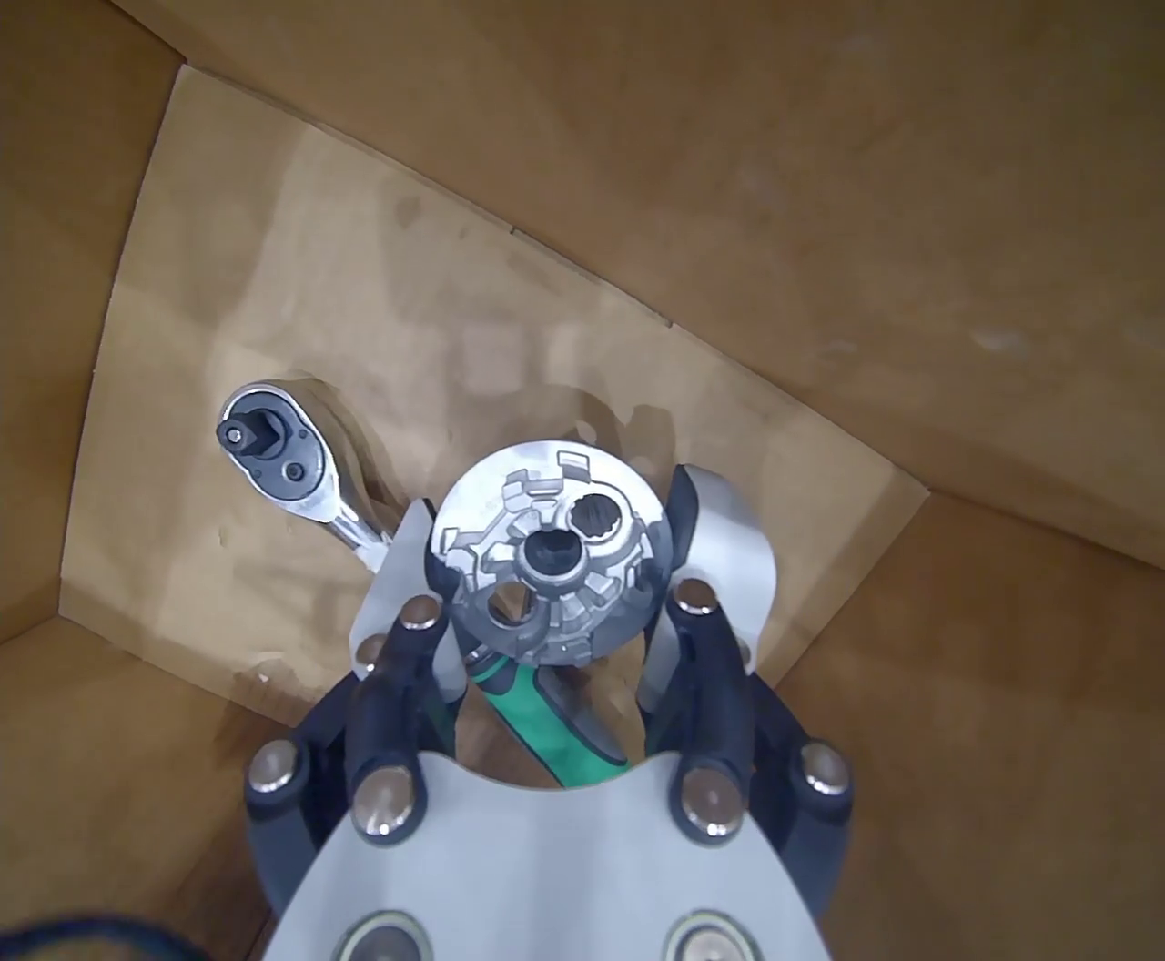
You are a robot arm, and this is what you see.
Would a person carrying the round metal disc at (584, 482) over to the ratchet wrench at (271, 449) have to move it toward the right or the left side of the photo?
Left
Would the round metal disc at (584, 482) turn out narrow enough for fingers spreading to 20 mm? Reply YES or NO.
NO
